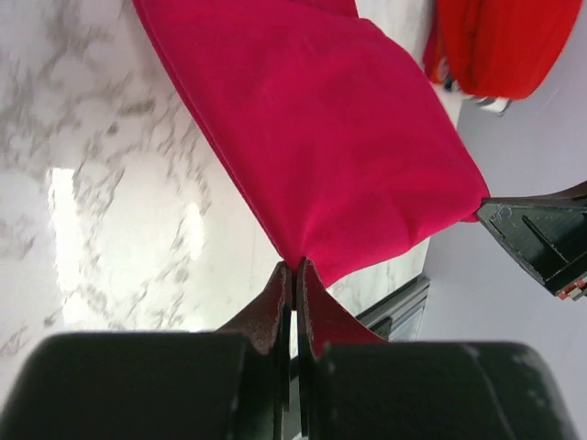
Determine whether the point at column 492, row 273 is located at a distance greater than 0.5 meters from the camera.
yes
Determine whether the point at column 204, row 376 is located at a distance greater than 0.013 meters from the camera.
yes
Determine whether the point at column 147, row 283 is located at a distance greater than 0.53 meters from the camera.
no
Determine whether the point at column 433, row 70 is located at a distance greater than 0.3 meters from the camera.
yes
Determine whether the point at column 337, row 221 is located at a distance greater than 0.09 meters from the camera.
yes
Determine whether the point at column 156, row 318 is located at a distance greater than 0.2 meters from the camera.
yes
